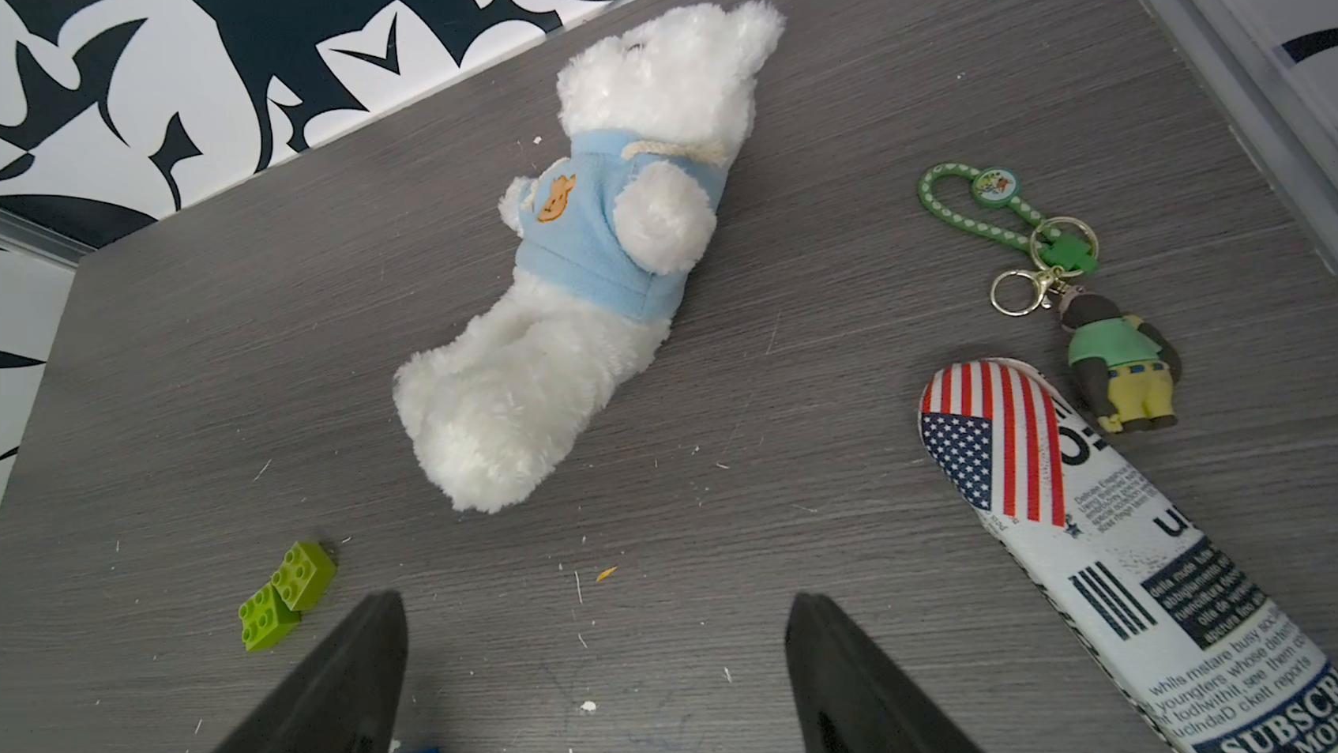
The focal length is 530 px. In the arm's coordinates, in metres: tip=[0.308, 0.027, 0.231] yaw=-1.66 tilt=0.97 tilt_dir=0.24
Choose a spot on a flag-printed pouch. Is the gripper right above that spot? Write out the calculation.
Flag-printed pouch: at (1226, 676)
Spot straight below the gripper: (784, 594)
Offset right in the image: about 0.153 m
Offset up in the image: about -0.020 m
Image right, in the arm's axes = (cos(yaw), sin(yaw)) = (cos(-1.66), sin(-1.66)) = (-0.089, -0.996)
Image up, in the arm's axes = (-sin(yaw), cos(yaw)) = (0.996, -0.089)
Move = offset right * image right + offset up * image up = 0.153 * (-0.089, -0.996) + (-0.020) * (0.996, -0.089) = (-0.034, -0.151) m
Goal = tip + move = (0.308, 0.027) + (-0.034, -0.151) = (0.274, -0.124) m
Distance to move = sqrt((-0.034)^2 + (-0.151)^2) = 0.155 m
Lined up (within 0.02 m)? 0.155 >= 0.02, so no
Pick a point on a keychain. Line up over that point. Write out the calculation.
Keychain: at (1125, 363)
Spot straight below the gripper: (784, 594)
Offset right in the image: about 0.163 m
Offset up in the image: about 0.091 m
Image right, in the arm's axes = (cos(yaw), sin(yaw)) = (cos(-1.66), sin(-1.66)) = (-0.089, -0.996)
Image up, in the arm's axes = (-sin(yaw), cos(yaw)) = (0.996, -0.089)
Move = offset right * image right + offset up * image up = 0.163 * (-0.089, -0.996) + 0.091 * (0.996, -0.089) = (0.076, -0.170) m
Goal = tip + move = (0.308, 0.027) + (0.076, -0.170) = (0.384, -0.143) m
Distance to move = sqrt(0.076^2 + (-0.170)^2) = 0.186 m
Already lined up (within 0.02 m)? 0.186 >= 0.02, so no
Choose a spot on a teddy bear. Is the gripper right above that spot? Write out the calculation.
Teddy bear: at (499, 397)
Spot straight below the gripper: (784, 594)
Offset right in the image: about -0.094 m
Offset up in the image: about 0.074 m
Image right, in the arm's axes = (cos(yaw), sin(yaw)) = (cos(-1.66), sin(-1.66)) = (-0.089, -0.996)
Image up, in the arm's axes = (-sin(yaw), cos(yaw)) = (0.996, -0.089)
Move = offset right * image right + offset up * image up = -0.094 * (-0.089, -0.996) + 0.074 * (0.996, -0.089) = (0.082, 0.087) m
Goal = tip + move = (0.308, 0.027) + (0.082, 0.087) = (0.390, 0.114) m
Distance to move = sqrt(0.082^2 + 0.087^2) = 0.120 m
Lined up (within 0.02 m)? 0.120 >= 0.02, so no
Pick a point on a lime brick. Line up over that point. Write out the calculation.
Lime brick: at (304, 574)
Spot straight below the gripper: (784, 594)
Offset right in the image: about -0.326 m
Offset up in the image: about 0.006 m
Image right, in the arm's axes = (cos(yaw), sin(yaw)) = (cos(-1.66), sin(-1.66)) = (-0.089, -0.996)
Image up, in the arm's axes = (-sin(yaw), cos(yaw)) = (0.996, -0.089)
Move = offset right * image right + offset up * image up = -0.326 * (-0.089, -0.996) + 0.006 * (0.996, -0.089) = (0.035, 0.324) m
Goal = tip + move = (0.308, 0.027) + (0.035, 0.324) = (0.343, 0.351) m
Distance to move = sqrt(0.035^2 + 0.324^2) = 0.326 m
Already lined up (within 0.02 m)? 0.326 >= 0.02, so no
